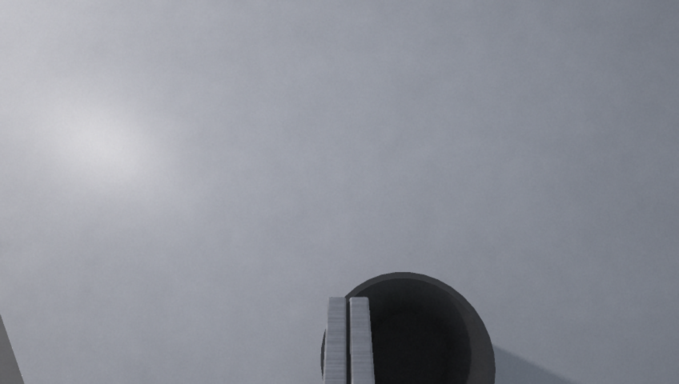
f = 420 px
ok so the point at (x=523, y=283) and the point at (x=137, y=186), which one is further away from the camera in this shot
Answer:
point at (x=137, y=186)
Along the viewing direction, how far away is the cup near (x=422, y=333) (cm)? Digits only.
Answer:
28.0
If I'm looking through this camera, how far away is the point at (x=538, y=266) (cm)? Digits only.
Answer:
28.5
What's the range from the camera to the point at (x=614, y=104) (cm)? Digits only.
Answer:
31.1
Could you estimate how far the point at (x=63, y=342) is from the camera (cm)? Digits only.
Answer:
32.6
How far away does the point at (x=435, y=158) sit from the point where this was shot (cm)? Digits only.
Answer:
32.2
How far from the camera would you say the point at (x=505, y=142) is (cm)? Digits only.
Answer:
31.6
